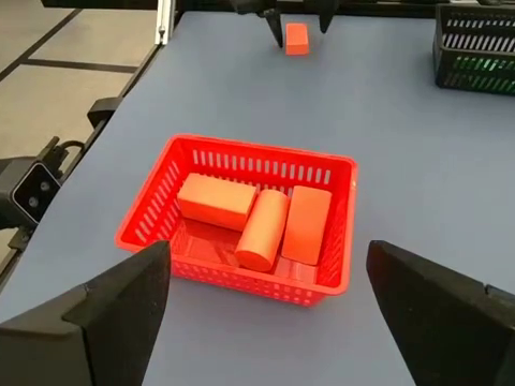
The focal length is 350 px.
Prompt: Measure the red tray at (261, 165) to the orange cylinder at (263, 231), straight line.
Response: Around 6 cm, point to point.

Prompt: Give me the width of the red tray at (261, 165), please.
Response: It measures about 15 cm.

